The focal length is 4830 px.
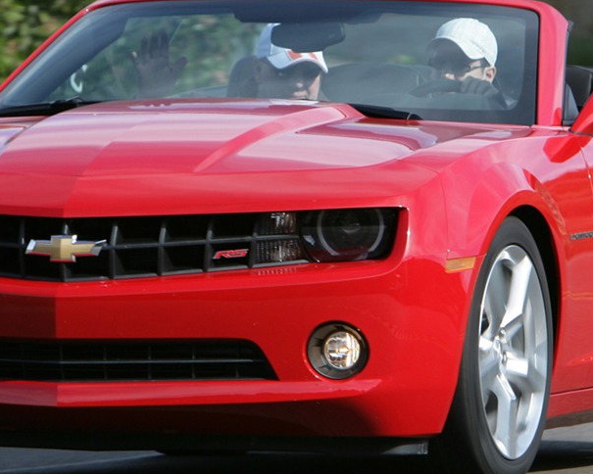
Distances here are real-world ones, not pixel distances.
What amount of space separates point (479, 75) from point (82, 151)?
217 cm

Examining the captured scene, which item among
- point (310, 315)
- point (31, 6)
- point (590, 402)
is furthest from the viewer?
point (31, 6)

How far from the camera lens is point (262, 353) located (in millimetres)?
11934

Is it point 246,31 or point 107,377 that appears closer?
point 107,377

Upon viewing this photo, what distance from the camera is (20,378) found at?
12.2 metres

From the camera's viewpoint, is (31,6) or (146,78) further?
(31,6)

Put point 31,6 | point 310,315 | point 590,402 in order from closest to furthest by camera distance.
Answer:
point 310,315 → point 590,402 → point 31,6

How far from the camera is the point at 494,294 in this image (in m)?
12.6

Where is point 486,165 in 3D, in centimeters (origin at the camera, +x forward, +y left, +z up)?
(1251, -49, 19)

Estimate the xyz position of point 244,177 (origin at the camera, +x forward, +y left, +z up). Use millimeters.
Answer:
(11968, 129, 147)

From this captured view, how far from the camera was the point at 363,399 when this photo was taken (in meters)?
12.0

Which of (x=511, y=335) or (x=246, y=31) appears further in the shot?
(x=246, y=31)

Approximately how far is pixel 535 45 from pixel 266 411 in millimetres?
2843

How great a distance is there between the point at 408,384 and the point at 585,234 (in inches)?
64.8

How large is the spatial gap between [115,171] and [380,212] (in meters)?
0.67

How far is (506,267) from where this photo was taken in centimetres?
1273

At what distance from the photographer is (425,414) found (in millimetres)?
12092

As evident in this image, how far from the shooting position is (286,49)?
14.4 m

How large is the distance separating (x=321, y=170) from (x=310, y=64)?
91.0 inches

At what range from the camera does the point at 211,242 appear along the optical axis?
1190 centimetres

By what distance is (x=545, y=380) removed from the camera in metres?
13.1

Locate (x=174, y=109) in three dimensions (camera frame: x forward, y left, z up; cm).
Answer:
(1358, 34, 36)

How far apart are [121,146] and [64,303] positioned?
2.13 feet
